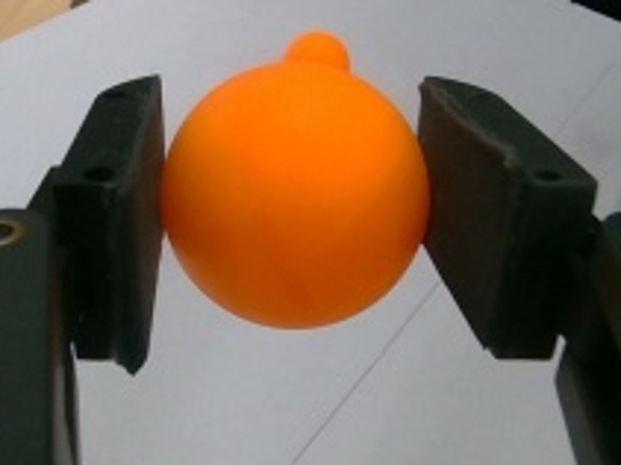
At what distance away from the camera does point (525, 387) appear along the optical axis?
0.944 feet

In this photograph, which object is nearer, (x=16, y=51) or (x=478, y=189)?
(x=478, y=189)

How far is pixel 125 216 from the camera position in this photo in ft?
0.26

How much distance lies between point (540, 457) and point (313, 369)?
95 millimetres

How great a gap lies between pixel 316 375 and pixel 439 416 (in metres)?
0.05

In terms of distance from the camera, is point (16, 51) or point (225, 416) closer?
point (225, 416)

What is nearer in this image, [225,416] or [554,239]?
[554,239]

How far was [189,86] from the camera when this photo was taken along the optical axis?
0.38 metres

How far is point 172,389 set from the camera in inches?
10.20

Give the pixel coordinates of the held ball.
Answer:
(319, 54)

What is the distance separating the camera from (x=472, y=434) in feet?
0.89

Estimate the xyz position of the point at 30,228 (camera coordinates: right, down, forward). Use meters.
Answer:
(-0.034, 0.000, 0.074)

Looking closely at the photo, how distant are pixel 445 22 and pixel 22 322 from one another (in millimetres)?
460

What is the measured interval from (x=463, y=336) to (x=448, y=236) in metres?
0.21

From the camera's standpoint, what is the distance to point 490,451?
0.874ft

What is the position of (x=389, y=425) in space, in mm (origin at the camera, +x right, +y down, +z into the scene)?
(31, 77, 266)

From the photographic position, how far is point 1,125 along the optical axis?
33.9 cm

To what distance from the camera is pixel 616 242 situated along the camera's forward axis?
79 mm
